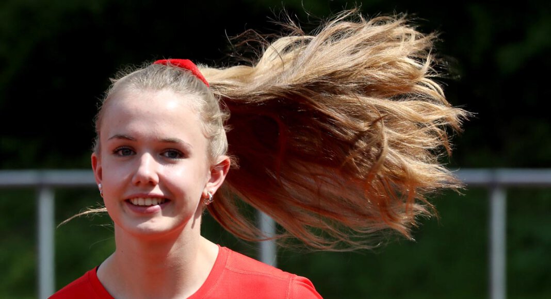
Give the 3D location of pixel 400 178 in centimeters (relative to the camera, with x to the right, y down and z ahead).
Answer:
(45, 11, 581)

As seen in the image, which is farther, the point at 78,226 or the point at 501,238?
the point at 78,226

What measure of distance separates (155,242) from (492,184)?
5220 mm

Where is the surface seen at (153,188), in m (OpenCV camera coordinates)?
(-0.34, 0.11, 4.54)

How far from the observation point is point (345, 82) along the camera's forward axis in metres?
5.71

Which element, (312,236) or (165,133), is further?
(312,236)

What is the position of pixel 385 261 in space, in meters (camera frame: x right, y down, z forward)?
(0.77, 0.79, 11.30)

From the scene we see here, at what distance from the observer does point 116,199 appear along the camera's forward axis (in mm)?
4613

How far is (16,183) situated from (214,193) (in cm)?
528

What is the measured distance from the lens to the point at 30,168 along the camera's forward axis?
17266mm

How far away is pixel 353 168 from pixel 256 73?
1.66 ft

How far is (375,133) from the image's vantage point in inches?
225

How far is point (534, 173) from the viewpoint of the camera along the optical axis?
9.69 meters

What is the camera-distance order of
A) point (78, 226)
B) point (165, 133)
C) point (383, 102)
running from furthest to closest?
point (78, 226) > point (383, 102) > point (165, 133)

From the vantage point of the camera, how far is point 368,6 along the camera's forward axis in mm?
15945

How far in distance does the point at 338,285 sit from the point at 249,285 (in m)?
6.36

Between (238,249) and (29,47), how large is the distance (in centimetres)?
830

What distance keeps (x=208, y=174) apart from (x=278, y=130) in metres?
0.93

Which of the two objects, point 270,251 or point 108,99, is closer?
point 108,99

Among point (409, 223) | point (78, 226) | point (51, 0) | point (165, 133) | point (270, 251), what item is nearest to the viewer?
point (165, 133)

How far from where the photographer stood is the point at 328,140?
583cm

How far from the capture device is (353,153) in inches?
226

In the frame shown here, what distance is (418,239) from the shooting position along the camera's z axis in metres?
11.4
